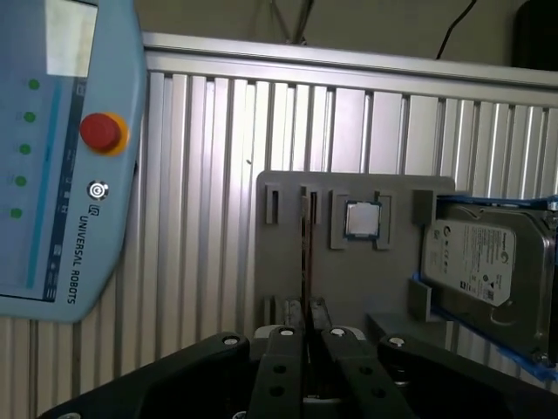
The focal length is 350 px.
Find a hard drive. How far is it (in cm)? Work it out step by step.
Pixel: (489, 264)
Edges: (489, 199), (489, 339)
Apparent size = 339 − 199 = 140 px
Physical size ≈ 10.7 cm
Distance = focal length × physical size / apparent size = 350 × 10.7 / 140 = 26.7 cm
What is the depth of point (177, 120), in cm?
33.1
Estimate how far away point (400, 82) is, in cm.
35.0
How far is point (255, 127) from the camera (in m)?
0.339
